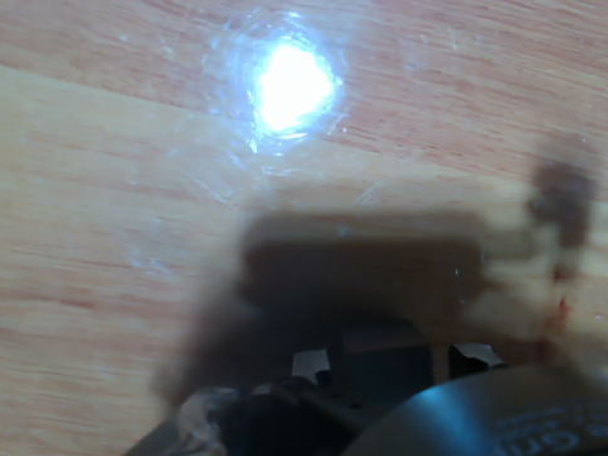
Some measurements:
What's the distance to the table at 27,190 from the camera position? 21.8 centimeters.
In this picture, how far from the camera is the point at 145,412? 23.1 centimeters.
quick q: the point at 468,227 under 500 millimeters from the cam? Yep.
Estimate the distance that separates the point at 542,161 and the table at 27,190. 20.0 centimeters.
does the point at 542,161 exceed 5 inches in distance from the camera Yep.
